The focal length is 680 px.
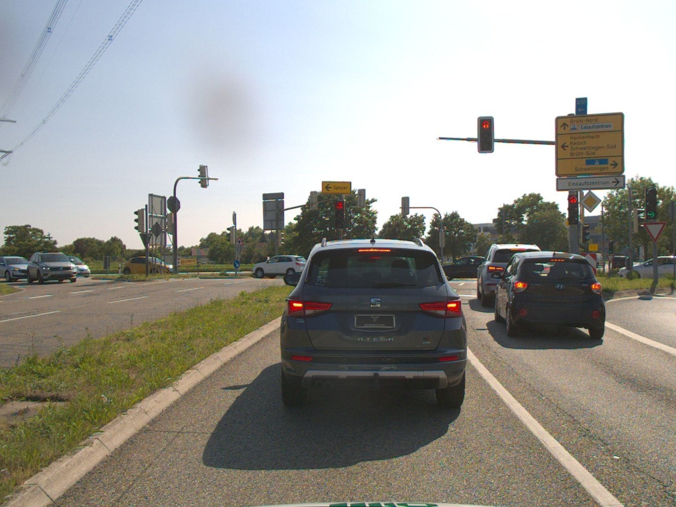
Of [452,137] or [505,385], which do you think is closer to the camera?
[505,385]

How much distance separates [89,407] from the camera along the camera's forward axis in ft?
18.4

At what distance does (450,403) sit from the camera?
634 centimetres

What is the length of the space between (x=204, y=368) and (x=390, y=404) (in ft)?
9.12

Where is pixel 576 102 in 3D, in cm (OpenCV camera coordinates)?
(926, -557, 2627)

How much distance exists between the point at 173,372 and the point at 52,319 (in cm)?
825

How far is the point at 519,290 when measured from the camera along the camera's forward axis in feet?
39.2

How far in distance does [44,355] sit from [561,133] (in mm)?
22011

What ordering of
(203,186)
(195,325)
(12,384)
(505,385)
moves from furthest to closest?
1. (203,186)
2. (195,325)
3. (505,385)
4. (12,384)

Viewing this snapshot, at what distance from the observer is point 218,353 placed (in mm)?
9328

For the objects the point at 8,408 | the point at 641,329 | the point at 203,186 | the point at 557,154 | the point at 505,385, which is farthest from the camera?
the point at 203,186

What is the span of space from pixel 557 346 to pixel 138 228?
2784 cm

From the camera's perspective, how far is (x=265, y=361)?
931 cm

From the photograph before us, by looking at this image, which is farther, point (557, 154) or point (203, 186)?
point (203, 186)

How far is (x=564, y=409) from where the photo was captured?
21.4ft

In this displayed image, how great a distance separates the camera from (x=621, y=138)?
25631 mm

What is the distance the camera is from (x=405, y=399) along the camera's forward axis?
21.5ft

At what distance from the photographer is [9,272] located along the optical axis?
40620 millimetres

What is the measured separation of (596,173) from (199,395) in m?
22.4

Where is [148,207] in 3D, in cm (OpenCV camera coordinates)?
(-969, -223, 3496)

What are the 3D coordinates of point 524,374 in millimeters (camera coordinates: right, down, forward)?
(2281, 1405, 8320)

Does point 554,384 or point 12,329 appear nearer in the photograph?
point 554,384

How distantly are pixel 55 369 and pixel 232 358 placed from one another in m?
2.62
